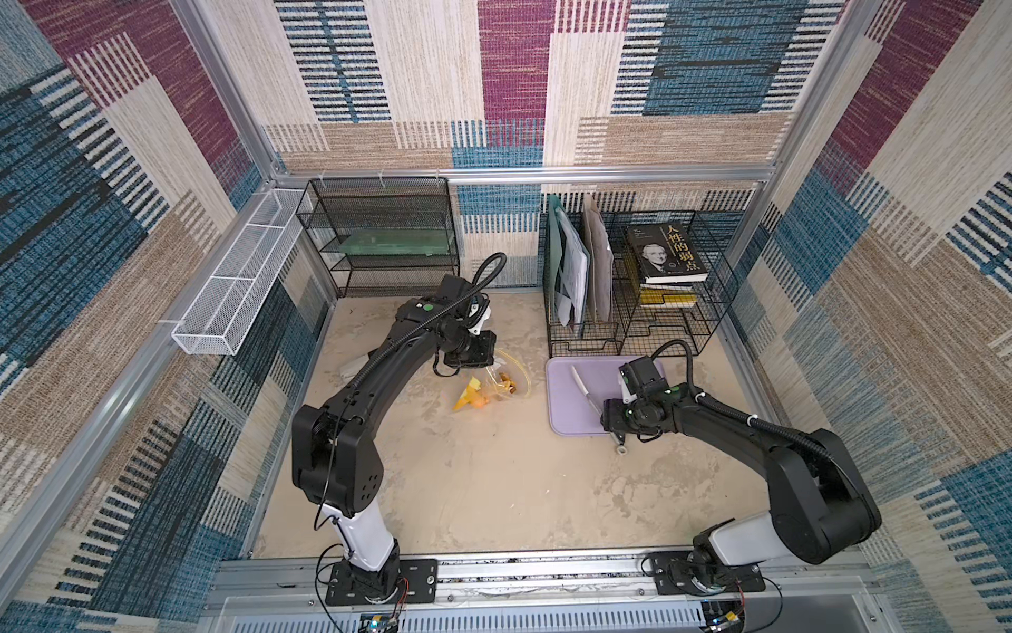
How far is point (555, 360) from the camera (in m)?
1.06
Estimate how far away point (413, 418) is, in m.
0.97
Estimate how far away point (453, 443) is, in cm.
92.8
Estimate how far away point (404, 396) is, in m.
1.00
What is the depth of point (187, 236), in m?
0.71
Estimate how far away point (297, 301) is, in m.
1.07
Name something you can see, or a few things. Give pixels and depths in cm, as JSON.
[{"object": "green folder", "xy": [554, 214], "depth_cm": 100.7}, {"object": "brown envelope folder", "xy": [599, 225], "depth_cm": 94.2}, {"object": "black portrait book", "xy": [663, 253], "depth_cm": 99.6}, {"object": "white paper sheets", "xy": [577, 267], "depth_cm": 90.3}, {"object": "black wire shelf rack", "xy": [373, 232], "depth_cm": 108.4}, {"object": "yellow book", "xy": [661, 295], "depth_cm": 92.2}]
